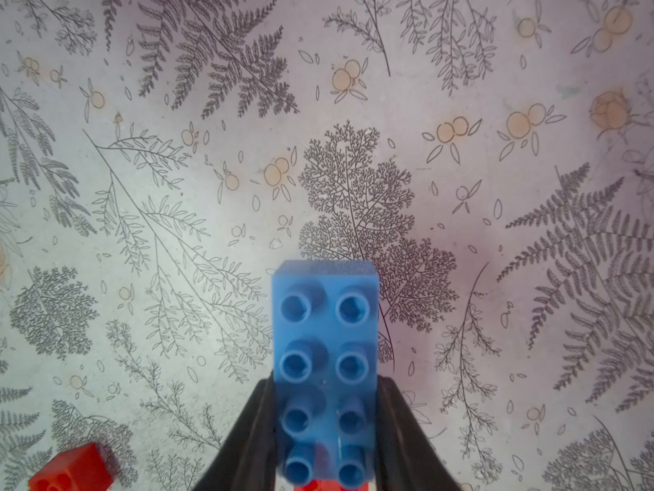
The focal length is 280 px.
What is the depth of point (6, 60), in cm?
15.2
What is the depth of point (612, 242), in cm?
14.4
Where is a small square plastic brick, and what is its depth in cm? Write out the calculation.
Pixel: (324, 293)
Endpoints: (274, 375), (376, 375)
Apparent size = 376 - 274 = 102 px
Real size ≈ 3.2 cm
Depth = focal length · real size / apparent size = 280 · 3.2 / 102 = 8.8 cm
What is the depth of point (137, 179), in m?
0.158
